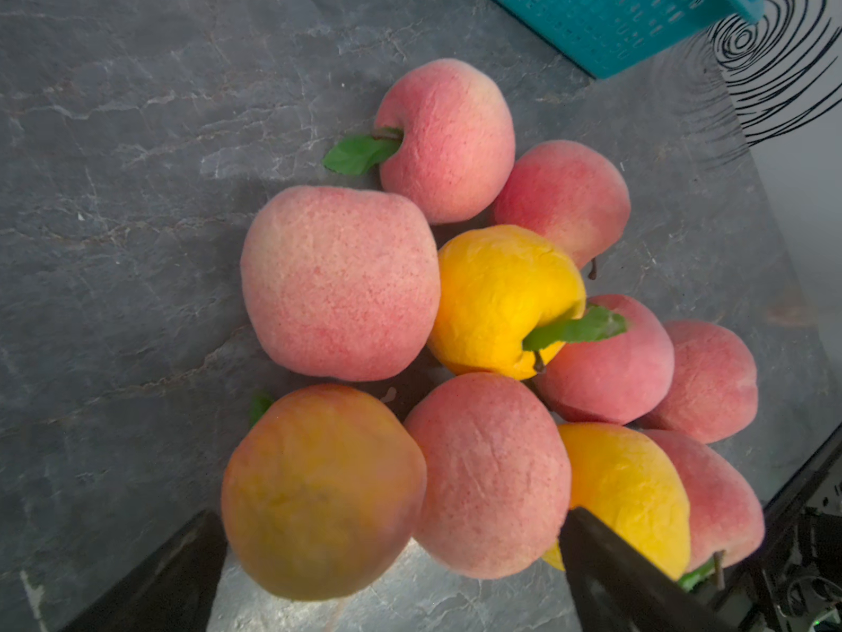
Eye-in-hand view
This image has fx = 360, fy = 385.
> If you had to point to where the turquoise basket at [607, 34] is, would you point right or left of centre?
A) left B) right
B) right
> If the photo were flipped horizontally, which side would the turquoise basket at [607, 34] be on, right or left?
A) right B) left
B) left
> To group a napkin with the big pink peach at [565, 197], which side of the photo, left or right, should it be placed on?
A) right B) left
A) right
